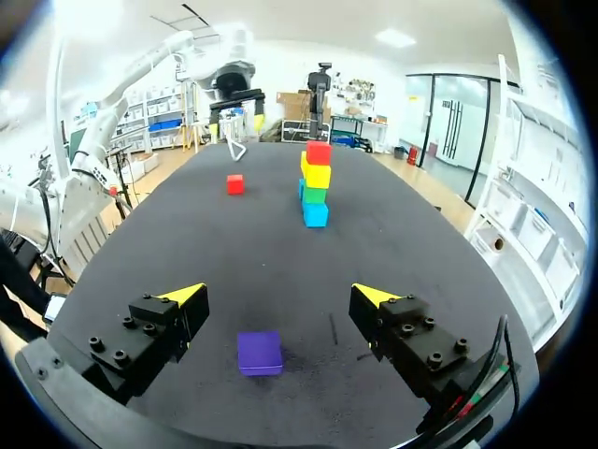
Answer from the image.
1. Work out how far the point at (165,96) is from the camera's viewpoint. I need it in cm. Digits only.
324.7
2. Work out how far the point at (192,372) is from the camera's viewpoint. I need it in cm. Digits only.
11.2
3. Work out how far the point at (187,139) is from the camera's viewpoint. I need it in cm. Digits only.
378.7
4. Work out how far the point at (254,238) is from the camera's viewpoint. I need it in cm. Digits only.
26.9
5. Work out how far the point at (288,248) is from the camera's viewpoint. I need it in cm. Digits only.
25.7
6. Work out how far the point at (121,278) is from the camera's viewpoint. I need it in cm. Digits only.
17.8
